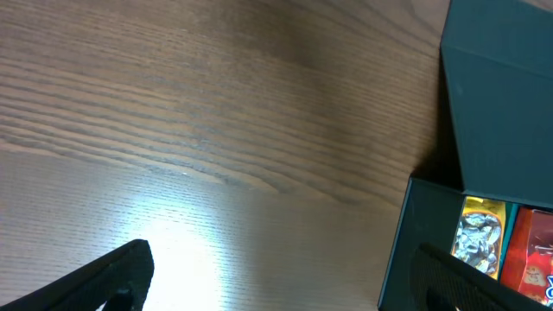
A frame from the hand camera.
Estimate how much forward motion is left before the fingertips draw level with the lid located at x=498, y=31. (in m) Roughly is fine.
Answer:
0.31 m more.
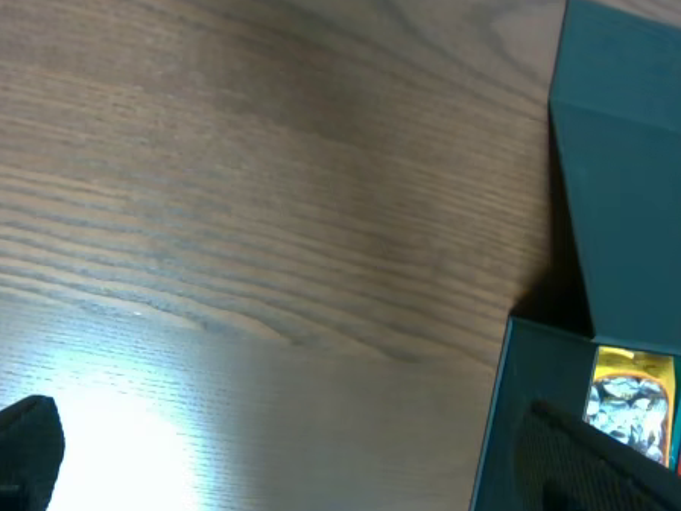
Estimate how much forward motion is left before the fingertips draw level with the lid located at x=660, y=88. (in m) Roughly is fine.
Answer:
0.33 m more.
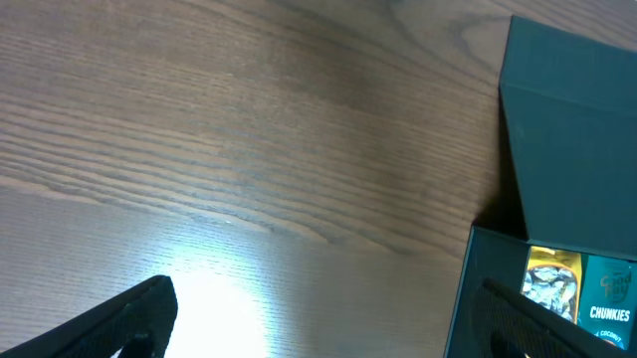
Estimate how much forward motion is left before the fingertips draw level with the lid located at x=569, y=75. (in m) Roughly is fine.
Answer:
0.33 m more.
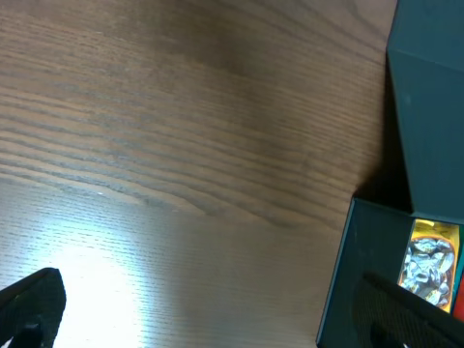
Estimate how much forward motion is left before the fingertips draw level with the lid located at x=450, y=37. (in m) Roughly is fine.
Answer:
0.31 m more.
